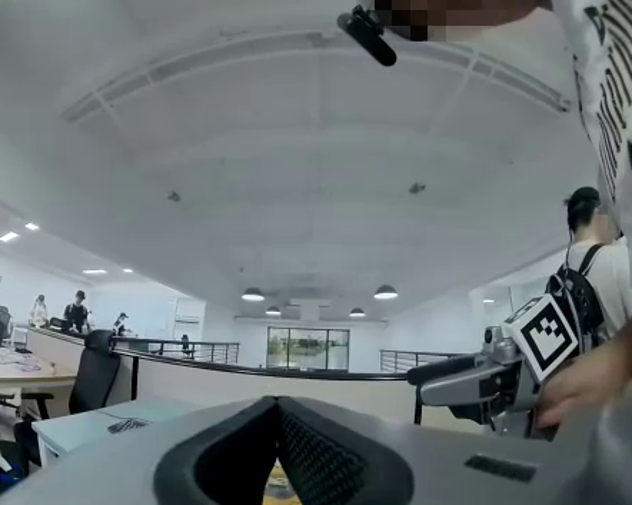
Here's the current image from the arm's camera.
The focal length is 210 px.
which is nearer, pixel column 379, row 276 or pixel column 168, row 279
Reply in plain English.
The closer one is pixel column 168, row 279.

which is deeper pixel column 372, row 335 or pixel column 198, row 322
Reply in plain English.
Pixel column 372, row 335 is further away.

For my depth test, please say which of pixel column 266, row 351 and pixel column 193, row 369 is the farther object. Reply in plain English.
Pixel column 266, row 351 is deeper.

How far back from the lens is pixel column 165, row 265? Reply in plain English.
3.47 meters from the camera.

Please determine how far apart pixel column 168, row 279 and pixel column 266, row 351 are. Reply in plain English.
Best guess: 4.26 meters.

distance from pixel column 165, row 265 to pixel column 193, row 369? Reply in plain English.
roughly 3.27 meters

